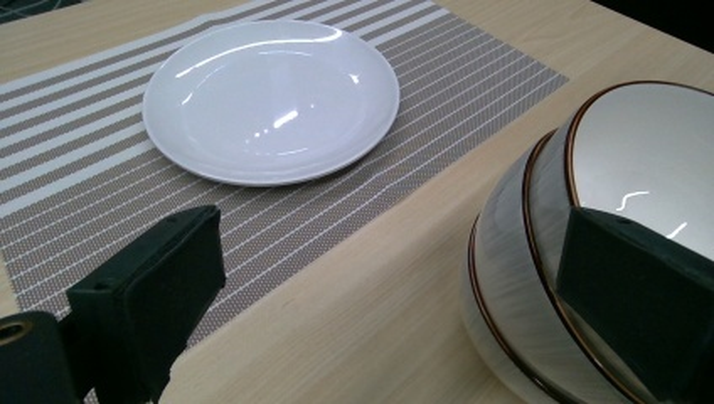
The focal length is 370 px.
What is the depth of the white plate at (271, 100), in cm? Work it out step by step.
Physical size ≈ 19.8 cm
Edges: (143, 102), (398, 102)
Apparent size = 398 − 143 = 255 px
Distance = focal length × physical size ÷ apparent size = 370 × 19.8 ÷ 255 = 28.7 cm
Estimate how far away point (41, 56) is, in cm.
33.8
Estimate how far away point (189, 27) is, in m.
0.373
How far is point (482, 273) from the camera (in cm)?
15.0
